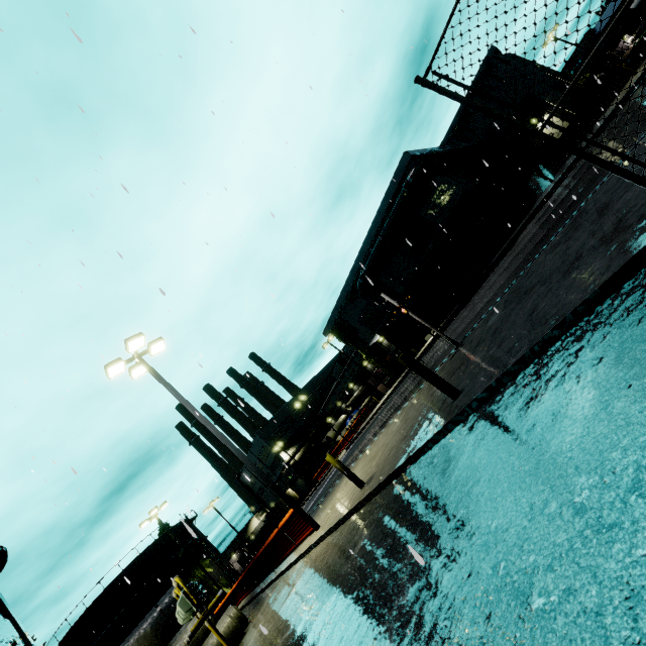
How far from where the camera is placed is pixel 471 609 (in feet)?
6.95

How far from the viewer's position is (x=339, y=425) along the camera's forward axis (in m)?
56.1

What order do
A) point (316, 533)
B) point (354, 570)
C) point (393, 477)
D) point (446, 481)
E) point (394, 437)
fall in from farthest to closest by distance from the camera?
point (316, 533), point (394, 437), point (393, 477), point (354, 570), point (446, 481)

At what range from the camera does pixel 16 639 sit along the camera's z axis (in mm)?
19203

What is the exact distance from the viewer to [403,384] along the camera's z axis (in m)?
28.1

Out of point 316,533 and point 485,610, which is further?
point 316,533

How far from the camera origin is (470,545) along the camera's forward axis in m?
2.61

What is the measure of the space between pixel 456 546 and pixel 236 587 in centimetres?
2739

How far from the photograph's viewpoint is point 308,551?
10.5 metres

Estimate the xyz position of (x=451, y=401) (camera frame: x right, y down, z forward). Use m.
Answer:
(2.33, 1.42, 5.86)

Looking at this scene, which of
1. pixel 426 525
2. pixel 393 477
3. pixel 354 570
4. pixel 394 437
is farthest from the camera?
pixel 394 437

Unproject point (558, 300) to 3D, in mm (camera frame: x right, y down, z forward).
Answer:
(3061, -295, 4195)

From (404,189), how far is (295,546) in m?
25.8

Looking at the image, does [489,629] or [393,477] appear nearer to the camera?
[489,629]

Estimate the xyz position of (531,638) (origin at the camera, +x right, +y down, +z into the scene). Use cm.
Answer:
(104, 157, 161)

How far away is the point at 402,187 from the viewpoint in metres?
28.7

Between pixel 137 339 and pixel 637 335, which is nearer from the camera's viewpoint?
pixel 637 335

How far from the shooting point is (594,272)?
12.2 ft

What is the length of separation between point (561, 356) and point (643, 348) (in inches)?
44.6

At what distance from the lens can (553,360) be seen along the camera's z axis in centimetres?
351

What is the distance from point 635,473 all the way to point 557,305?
9.62 ft

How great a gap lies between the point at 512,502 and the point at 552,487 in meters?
0.41

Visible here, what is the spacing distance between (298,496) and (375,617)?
66068mm
